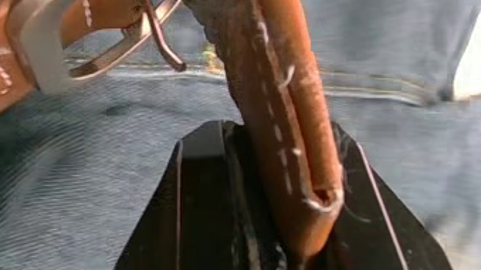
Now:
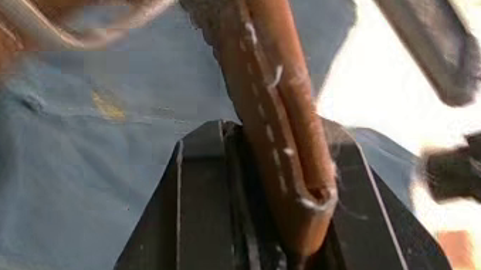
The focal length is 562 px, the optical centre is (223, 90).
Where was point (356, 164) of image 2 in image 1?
on the gripper
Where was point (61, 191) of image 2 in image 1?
hidden
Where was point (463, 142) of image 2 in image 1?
out of view
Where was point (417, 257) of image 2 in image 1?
on the gripper
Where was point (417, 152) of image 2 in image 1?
out of view
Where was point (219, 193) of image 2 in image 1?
on the gripper
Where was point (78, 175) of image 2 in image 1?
hidden
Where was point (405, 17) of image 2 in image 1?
out of view
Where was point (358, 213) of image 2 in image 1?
on the gripper
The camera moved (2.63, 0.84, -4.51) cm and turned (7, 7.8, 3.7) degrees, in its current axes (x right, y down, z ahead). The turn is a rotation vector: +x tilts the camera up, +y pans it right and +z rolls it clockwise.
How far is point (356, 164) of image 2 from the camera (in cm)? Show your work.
Same point in image 1: it moves with the camera, so can't triangulate
Estimated depth ≈ 7.0 cm
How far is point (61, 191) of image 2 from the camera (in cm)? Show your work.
Same point in image 1: hidden, so can't triangulate
Estimated depth ≈ 20.7 cm
